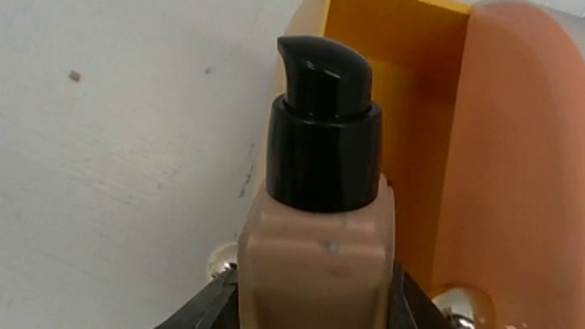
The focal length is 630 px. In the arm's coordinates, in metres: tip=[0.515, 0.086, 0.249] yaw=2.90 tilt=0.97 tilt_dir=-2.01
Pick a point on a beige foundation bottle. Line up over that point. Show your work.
Beige foundation bottle: pixel (318, 236)
Spot straight below the gripper: (315, 284)
Error right in the picture ≈ -0.005 m
Error up in the picture ≈ 0.010 m
Picture right, in the arm's axes = (cos(yaw), sin(yaw)) = (cos(2.90), sin(2.90)) = (-0.971, 0.239)
Picture up, in the arm's axes = (-sin(yaw), cos(yaw)) = (-0.239, -0.971)
Move = error right · picture right + error up · picture up = -0.005 · (-0.971, 0.239) + 0.010 · (-0.239, -0.971) = (0.002, -0.011) m
Target = tip + move = (0.515, 0.086) + (0.002, -0.011) = (0.517, 0.075) m
Distance to move = √(0.002² + (-0.011)²) = 0.011 m
Already lined up (within 0.02 m)? 0.011 < 0.02, so yes
